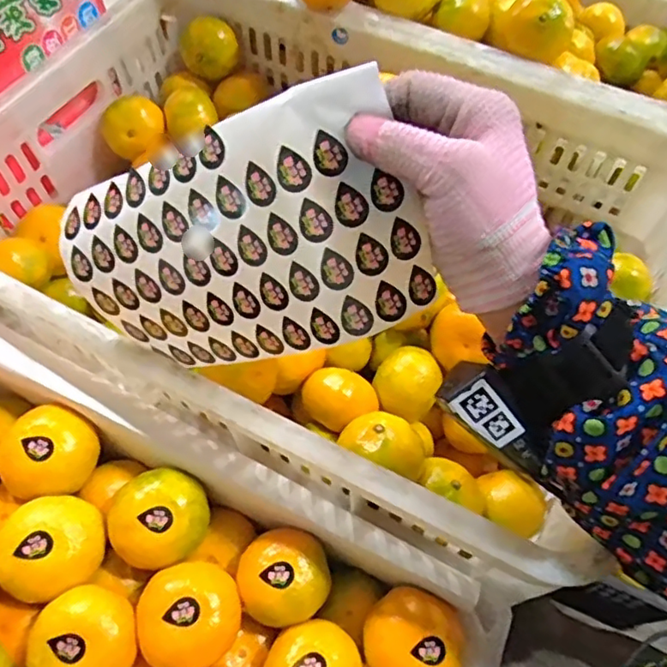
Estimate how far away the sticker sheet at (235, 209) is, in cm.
33.5
